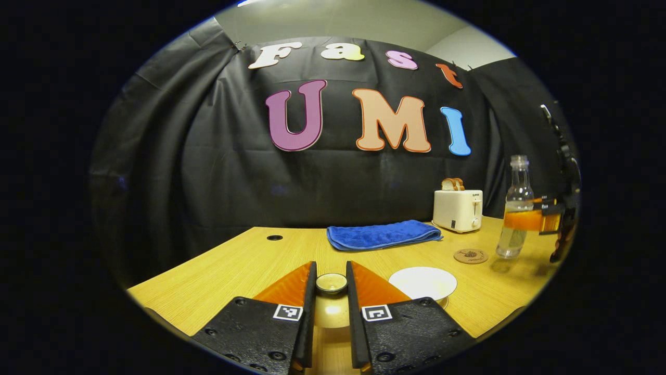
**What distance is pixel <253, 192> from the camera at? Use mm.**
Close to 630 millimetres.

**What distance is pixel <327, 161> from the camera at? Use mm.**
Close to 628 millimetres.

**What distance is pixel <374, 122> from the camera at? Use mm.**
Close to 609 millimetres.

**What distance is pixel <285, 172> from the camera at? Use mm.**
Close to 633 millimetres.

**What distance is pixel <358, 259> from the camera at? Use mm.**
Close to 347 millimetres.

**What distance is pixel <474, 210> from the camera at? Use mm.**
Close to 401 millimetres.

